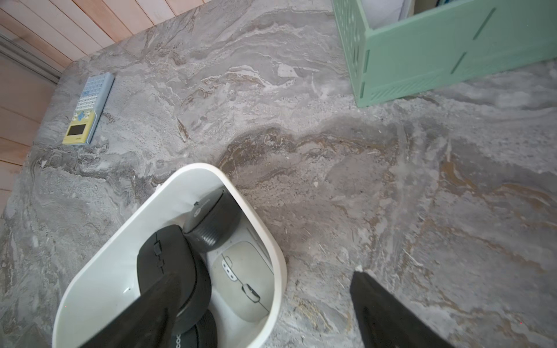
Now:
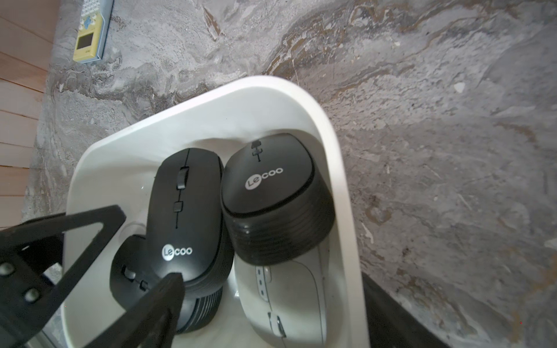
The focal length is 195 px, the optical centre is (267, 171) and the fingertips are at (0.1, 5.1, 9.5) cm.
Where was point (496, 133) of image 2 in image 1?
[332, 209]
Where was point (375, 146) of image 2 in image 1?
[279, 216]
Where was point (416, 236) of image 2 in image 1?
[301, 272]
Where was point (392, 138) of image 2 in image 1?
[287, 211]
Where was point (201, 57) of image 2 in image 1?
[174, 152]
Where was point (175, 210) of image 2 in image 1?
[159, 266]
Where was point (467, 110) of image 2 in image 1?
[319, 196]
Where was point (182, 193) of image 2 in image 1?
[161, 256]
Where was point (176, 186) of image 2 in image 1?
[155, 254]
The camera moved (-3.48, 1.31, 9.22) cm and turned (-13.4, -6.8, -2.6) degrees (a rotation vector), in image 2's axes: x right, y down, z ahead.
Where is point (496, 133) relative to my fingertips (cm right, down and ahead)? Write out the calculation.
In image 1: (332, 209)
Lens distortion: small
With the camera's turn undone = (332, 209) rotated by (13.4, 6.8, 2.6) degrees = (357, 167)
Parallax in x = 357 - 496 = -139 px
Pixels from centre = 357 - 267 = 90 px
Depth = (focal length * move right - pixels from centre * move ahead) / parallax = (195 * (-3.48) - 90 * 9.22) / (-139) = (-678.6 - 829.8) / (-139) = -1508.4 / (-139) = 10.9 cm
Right of the camera: about 12.9 cm
Down from the camera: about -2.0 cm
Offset = (right, down, depth) - fingertips = (12.9, -2.0, 10.9) - (0.1, 5.1, 9.5) = (12.8, -7.1, 1.4) cm
Between the fingers? no
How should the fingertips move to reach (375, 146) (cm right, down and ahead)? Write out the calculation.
In image 1: (279, 216)
Lens distortion: small
With the camera's turn undone = (279, 216) rotated by (13.4, 6.8, 2.6) degrees = (301, 171)
Parallax in x = 301 - 375 = -74 px
Pixels from centre = 301 - 267 = 34 px
Depth = (focal length * move right - pixels from centre * move ahead) / parallax = (195 * (-3.48) - 34 * 9.22) / (-74) = (-678.6 - 313.48) / (-74) = -992.08 / (-74) = 13.4 cm
Right of the camera = (x - centre x) * depth / focal length = (375 - 267) * 13.4 / 195 = 7.4 cm
Down from the camera = (y - centre y) * depth / focal length = (146 - 171) * 13.4 / 195 = -1.7 cm
Offset = (right, down, depth) - fingertips = (7.4, -1.7, 13.4) - (0.1, 5.1, 9.5) = (7.3, -6.8, 3.9) cm
Between the fingers? no
